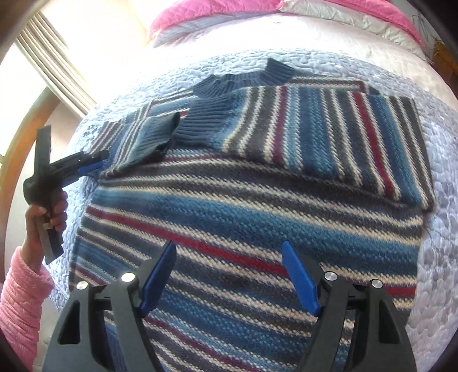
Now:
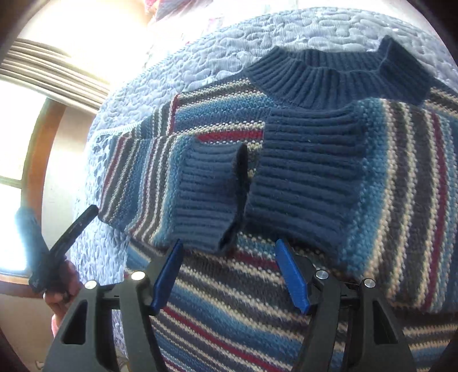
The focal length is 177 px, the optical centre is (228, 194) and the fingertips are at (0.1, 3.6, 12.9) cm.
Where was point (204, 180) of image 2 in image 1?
[157, 130]
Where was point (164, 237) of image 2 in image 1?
[127, 163]
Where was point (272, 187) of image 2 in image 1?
[186, 126]
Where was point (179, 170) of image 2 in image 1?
[145, 130]
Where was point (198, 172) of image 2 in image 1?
[155, 128]
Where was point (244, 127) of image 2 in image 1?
[183, 110]
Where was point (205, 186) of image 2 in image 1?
[156, 132]
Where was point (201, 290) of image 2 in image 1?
[140, 187]
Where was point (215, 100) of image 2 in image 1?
[173, 101]
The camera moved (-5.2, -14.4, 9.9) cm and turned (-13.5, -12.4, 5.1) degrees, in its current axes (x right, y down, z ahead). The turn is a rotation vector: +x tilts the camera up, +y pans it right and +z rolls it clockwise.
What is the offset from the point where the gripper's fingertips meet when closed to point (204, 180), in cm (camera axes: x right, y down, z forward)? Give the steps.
Same point in image 1: (157, 130)
Lens distortion: too large to triangulate
Estimated depth ~ 14.7 cm
Right of the camera = (x - centre x) * depth / focal length = (204 - 228) * 14.7 / 177 = -2.0 cm
Down from the camera = (y - centre y) * depth / focal length = (180 - 194) * 14.7 / 177 = -1.2 cm
From the fingertips = (right, down, depth) - fingertips = (-2.0, -1.2, 14.7) - (0.1, 3.6, 12.9) = (-2.1, -4.8, 1.8) cm
Between the fingers? no
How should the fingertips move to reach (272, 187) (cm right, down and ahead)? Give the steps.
Same point in image 1: (186, 126)
Lens distortion: too large to triangulate
Estimated depth ~ 11.8 cm
Right of the camera = (x - centre x) * depth / focal length = (272 - 228) * 11.8 / 177 = 2.9 cm
Down from the camera = (y - centre y) * depth / focal length = (187 - 194) * 11.8 / 177 = -0.5 cm
From the fingertips = (right, down, depth) - fingertips = (2.9, -0.5, 11.8) - (0.1, 3.6, 12.9) = (2.8, -4.1, -1.1) cm
Between the fingers? no
